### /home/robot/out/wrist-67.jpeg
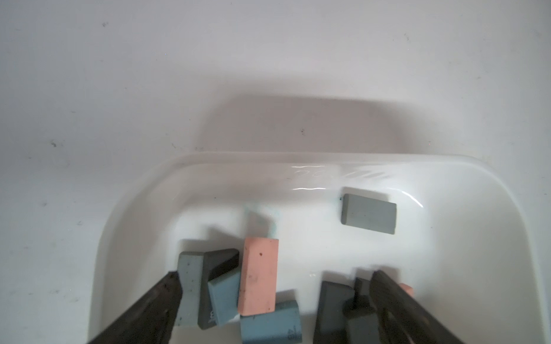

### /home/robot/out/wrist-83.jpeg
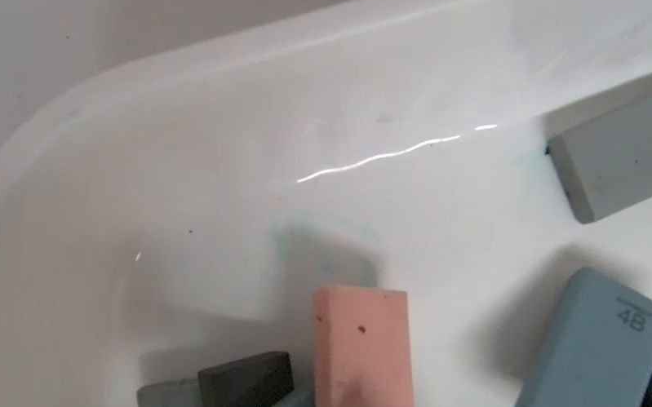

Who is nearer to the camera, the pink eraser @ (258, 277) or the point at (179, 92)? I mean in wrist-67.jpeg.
Of the pink eraser @ (258, 277) and the point at (179, 92), the camera is closer to the pink eraser @ (258, 277).
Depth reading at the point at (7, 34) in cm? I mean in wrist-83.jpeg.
The distance from the camera to the point at (7, 34) is 16.1 cm.
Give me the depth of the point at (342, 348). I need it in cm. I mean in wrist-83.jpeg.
The depth at the point at (342, 348) is 13.5 cm.
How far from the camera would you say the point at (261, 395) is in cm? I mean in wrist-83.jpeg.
Along the camera's viewing axis, the point at (261, 395) is 13.9 cm out.
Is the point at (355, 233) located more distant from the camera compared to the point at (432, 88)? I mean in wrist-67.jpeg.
No.
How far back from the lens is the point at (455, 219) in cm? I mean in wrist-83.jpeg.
Looking through the camera, the point at (455, 219) is about 16.2 cm away.
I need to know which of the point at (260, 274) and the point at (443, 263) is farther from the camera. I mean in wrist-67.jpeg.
Ranking the point at (260, 274) and the point at (443, 263) by depth, the farther comes out as the point at (443, 263).
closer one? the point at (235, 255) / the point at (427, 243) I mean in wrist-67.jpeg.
Looking at the point at (235, 255) and the point at (427, 243), the camera sits closer to the point at (235, 255).
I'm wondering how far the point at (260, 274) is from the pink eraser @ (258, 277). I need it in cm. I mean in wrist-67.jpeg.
The 3D distance between the pink eraser @ (258, 277) and the point at (260, 274) comes to 0.2 cm.
